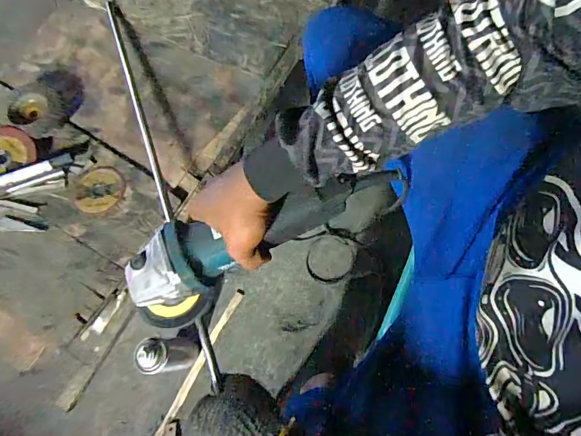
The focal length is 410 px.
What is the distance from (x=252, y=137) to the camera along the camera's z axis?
2.006ft

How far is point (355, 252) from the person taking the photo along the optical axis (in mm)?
911

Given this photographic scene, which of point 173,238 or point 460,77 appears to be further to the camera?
point 173,238

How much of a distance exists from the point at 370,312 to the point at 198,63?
1.992 feet

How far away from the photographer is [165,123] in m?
0.62

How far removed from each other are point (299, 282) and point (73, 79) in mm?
573

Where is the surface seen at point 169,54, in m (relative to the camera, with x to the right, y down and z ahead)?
(-0.194, -0.263, 0.654)

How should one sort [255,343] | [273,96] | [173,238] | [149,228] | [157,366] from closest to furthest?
1. [173,238]
2. [149,228]
3. [273,96]
4. [157,366]
5. [255,343]

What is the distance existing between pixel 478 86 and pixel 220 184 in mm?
236

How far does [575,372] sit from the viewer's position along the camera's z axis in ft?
0.88

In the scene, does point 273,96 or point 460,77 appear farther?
point 273,96

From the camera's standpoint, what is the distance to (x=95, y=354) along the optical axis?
0.52 meters

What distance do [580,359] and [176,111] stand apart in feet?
1.90

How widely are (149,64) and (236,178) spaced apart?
15.26 inches

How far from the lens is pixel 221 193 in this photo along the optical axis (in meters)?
0.38

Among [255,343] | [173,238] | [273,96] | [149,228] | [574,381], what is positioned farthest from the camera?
[255,343]

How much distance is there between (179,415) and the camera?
859 millimetres

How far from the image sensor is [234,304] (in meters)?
0.92

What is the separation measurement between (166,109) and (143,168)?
104 mm

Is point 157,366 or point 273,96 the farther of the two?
point 157,366

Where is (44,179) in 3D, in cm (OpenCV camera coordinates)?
(-34.1, -5.4, 57.9)

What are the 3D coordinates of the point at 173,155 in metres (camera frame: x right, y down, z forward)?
(-0.171, -0.092, 0.603)

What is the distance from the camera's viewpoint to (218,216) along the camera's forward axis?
0.38 m
